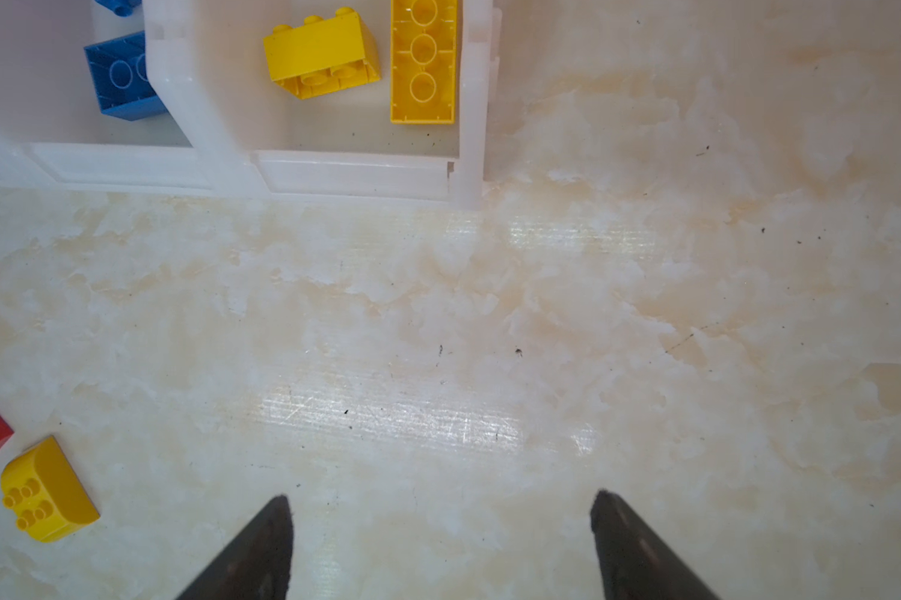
Tell me how much farther the gripper must advance to line up with the yellow lego @ x=46, y=495.
a: 12 centimeters
b: 21 centimeters
a
Sideways and up-down adjustment to point the claw at the blue brick @ x=118, y=64?
a: 17 centimeters left, 9 centimeters down
b: 17 centimeters right, 9 centimeters up
c: 17 centimeters left, 9 centimeters up
d: 17 centimeters right, 9 centimeters down
c
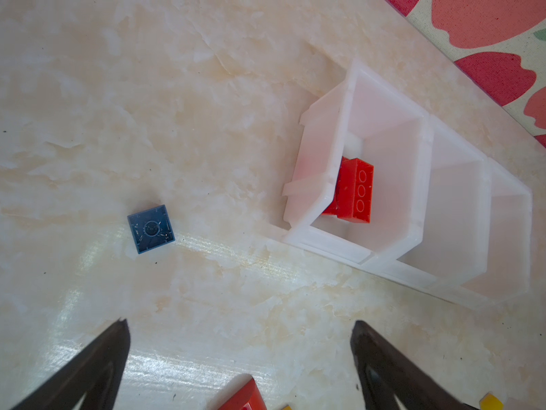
Tell me how much farther the gripper must advance to line up with the small blue lego @ x=149, y=224.
a: 11 centimeters
b: 8 centimeters
a
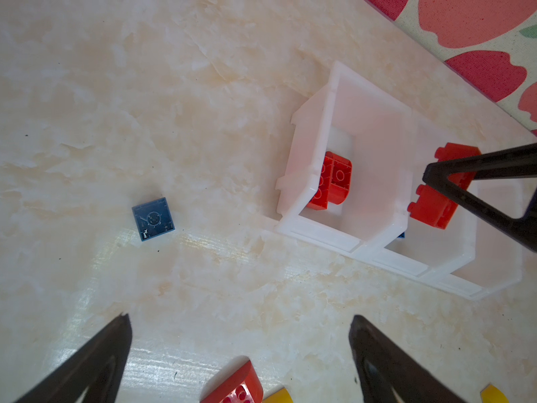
Tell me how much farther the gripper must advance to line up with the small blue brick @ x=153, y=219.
a: 13 centimeters
b: 9 centimeters
a
